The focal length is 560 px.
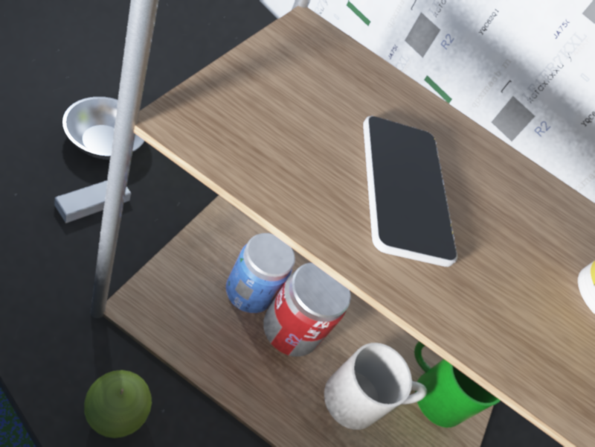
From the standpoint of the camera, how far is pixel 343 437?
0.68 m

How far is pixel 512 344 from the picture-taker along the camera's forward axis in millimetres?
435

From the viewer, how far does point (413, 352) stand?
2.600 feet

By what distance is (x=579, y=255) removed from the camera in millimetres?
528

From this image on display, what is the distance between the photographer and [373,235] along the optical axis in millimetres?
447

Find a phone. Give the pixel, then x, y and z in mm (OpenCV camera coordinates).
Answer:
[407,193], at (95, -26, 483)

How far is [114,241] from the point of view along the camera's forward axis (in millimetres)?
554

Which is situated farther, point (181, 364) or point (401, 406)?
point (401, 406)

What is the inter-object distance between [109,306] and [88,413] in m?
0.14

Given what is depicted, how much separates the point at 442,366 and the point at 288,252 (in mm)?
241

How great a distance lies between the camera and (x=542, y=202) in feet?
1.83

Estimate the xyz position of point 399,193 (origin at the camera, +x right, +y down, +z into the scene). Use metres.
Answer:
(0.086, -0.026, 0.480)

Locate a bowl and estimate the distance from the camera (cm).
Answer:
[94, 126], 83.8 cm

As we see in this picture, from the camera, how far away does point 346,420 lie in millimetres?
682

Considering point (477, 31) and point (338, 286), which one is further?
point (477, 31)

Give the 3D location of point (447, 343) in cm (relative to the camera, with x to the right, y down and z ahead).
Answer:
(11.0, 8.8, 41.5)

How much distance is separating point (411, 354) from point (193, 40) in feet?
2.21

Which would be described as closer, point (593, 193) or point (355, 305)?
point (355, 305)

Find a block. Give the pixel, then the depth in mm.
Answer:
(84, 202), 739 mm

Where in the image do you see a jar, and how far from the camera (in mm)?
[305, 311], 643 mm

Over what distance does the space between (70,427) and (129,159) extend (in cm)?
31.5
